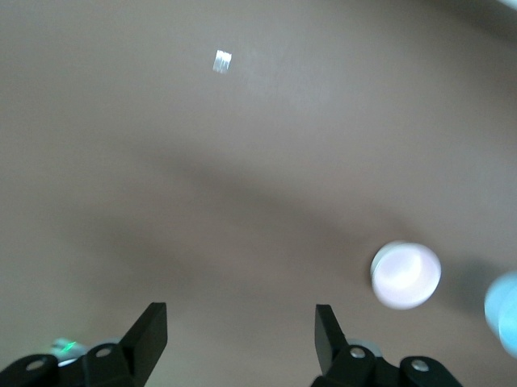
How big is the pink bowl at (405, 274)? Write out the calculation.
Real size: about 13.4 cm
Edges: (371, 275), (440, 275)
Size in the image = 440 - 371 = 69 px
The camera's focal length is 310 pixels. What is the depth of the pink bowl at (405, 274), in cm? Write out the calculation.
Depth = focal length * real size / size in the image = 310 * 13.4 / 69 = 60.2 cm
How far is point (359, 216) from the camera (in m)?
0.58
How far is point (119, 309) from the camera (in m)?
0.63
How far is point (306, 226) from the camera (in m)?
0.59
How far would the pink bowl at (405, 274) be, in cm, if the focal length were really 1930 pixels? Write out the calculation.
Depth = focal length * real size / size in the image = 1930 * 13.4 / 69 = 374.8 cm
